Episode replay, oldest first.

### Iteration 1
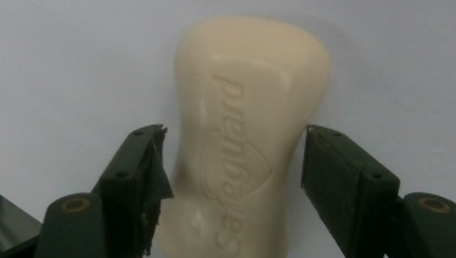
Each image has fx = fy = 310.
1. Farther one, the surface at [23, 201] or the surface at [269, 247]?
the surface at [23, 201]

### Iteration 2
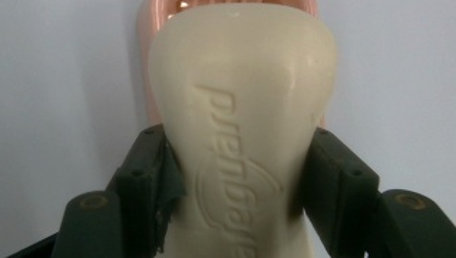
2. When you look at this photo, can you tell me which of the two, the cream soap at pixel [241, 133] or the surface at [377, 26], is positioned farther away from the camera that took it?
the surface at [377, 26]
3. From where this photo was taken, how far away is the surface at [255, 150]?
roughly 8.2 cm
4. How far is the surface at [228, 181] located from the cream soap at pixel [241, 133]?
roughly 1.3 cm
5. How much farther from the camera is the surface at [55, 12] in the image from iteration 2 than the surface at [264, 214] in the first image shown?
3.0 cm
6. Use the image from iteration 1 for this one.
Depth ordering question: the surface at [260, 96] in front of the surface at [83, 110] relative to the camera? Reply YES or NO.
YES
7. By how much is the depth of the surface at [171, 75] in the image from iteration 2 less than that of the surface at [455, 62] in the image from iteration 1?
4.2 cm
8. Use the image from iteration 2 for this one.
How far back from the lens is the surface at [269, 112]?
roughly 8.0 cm
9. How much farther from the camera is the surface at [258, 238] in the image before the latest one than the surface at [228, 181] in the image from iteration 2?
3.0 cm
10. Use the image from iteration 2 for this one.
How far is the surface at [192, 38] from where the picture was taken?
roughly 7.9 cm
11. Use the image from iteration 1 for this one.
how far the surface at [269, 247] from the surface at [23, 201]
roughly 12.4 cm
